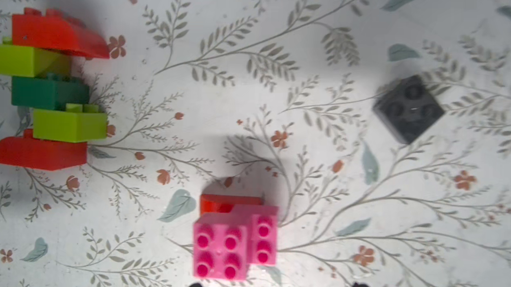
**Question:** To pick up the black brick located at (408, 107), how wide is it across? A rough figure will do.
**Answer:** Approximately 3cm.

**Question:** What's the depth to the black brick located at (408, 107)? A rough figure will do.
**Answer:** Roughly 18cm from the viewpoint.

